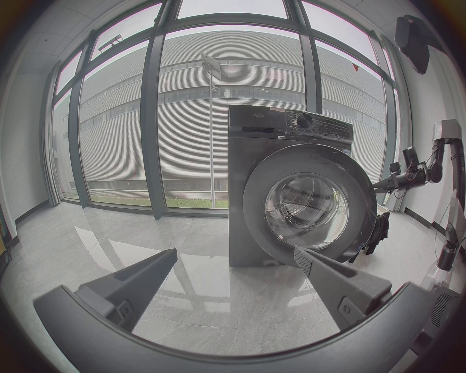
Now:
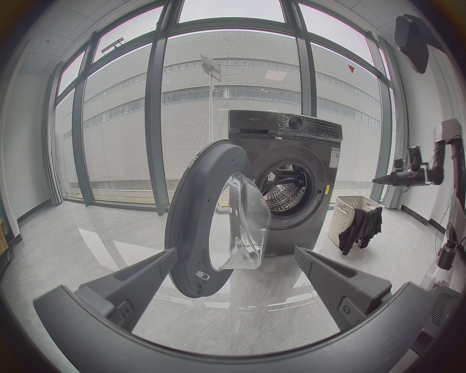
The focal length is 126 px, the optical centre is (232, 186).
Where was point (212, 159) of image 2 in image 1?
moved
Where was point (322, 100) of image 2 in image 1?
[327, 99]
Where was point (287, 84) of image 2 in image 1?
[288, 84]
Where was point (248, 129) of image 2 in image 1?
[251, 127]
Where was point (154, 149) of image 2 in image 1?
[151, 149]
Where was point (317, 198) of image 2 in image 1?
[325, 204]
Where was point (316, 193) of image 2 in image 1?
[324, 198]
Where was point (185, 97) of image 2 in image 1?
[184, 95]
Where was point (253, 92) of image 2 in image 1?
[255, 90]
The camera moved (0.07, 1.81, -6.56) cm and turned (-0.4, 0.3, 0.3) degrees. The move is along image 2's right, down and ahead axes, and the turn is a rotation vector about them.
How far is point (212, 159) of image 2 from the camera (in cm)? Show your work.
Same point in image 1: it moved, so can't triangulate
Depth by eye: about 22.8 cm
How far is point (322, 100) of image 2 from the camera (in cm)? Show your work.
Same point in image 1: (327, 99)
Lens distortion: too large to triangulate
Depth by eye: about 93.6 cm
